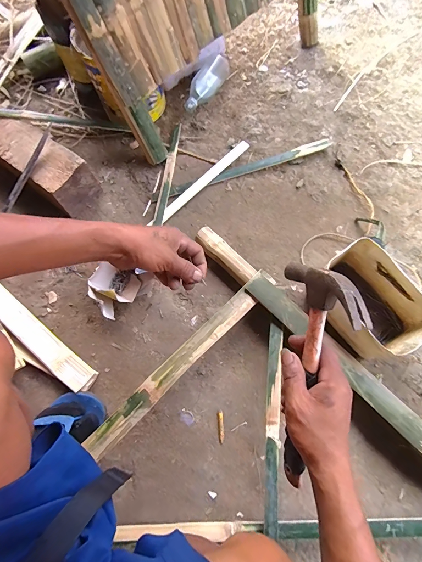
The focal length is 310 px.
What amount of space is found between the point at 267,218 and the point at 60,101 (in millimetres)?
713

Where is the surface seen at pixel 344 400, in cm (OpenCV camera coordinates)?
(13.5, 12.1, 31.7)

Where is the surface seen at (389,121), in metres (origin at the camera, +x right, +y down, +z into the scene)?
(0.448, -0.400, 0.784)

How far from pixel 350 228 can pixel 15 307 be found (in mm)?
745

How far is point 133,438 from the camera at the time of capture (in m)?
0.585

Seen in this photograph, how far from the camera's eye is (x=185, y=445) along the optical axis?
57.7cm

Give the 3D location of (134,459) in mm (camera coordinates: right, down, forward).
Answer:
(-141, 329, 577)

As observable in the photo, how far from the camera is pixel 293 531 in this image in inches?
19.29

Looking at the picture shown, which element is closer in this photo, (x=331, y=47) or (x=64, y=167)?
(x=64, y=167)

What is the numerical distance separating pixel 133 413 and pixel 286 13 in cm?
120.1

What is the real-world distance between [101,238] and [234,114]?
0.668 meters

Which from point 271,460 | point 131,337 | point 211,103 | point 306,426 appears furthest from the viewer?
point 211,103

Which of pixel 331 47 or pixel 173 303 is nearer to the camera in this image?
pixel 173 303

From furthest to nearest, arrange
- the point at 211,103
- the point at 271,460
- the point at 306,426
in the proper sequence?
1. the point at 211,103
2. the point at 271,460
3. the point at 306,426

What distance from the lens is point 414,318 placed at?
0.556 m

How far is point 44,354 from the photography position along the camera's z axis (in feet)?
2.070

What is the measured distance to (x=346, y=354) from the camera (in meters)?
0.548

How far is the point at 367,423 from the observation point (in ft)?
1.872

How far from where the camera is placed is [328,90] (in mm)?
844

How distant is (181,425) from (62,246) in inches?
16.38

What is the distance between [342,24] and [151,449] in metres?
1.238

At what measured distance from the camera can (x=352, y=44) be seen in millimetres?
893

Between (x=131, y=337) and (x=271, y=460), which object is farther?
(x=131, y=337)
